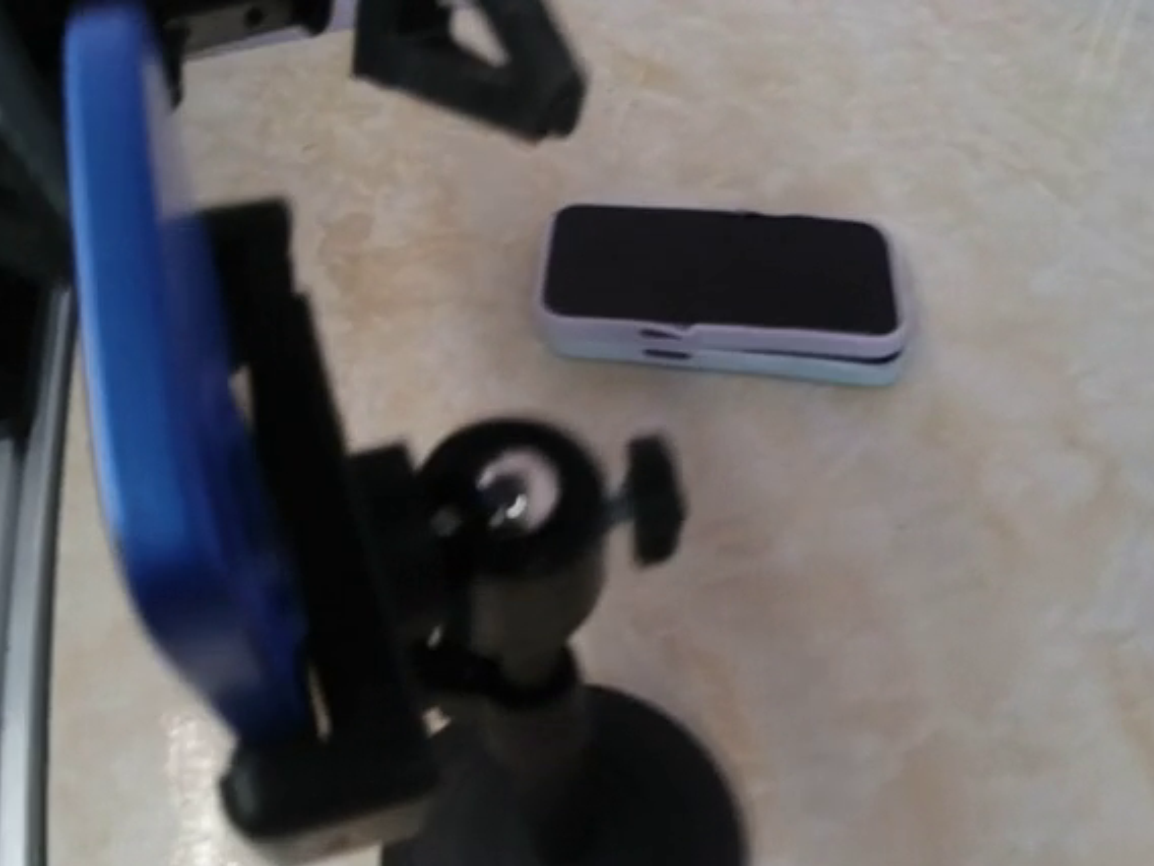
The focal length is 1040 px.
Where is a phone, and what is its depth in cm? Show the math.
Pixel: (697, 289)
Opposite edges: (543, 271), (907, 307)
Apparent size = √((907 - 543)² + (307 - 271)²) = 366 px
Physical size ≈ 15.0 cm
Distance from the camera = focal length × physical size / apparent size = 1040 × 15.0 / 366 = 42.6 cm
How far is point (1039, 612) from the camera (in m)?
0.355
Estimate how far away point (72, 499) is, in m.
0.399
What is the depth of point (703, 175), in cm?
49.2
